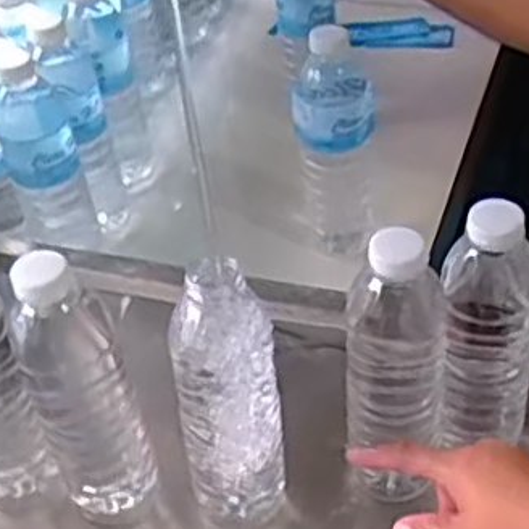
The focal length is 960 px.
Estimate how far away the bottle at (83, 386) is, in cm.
58.8
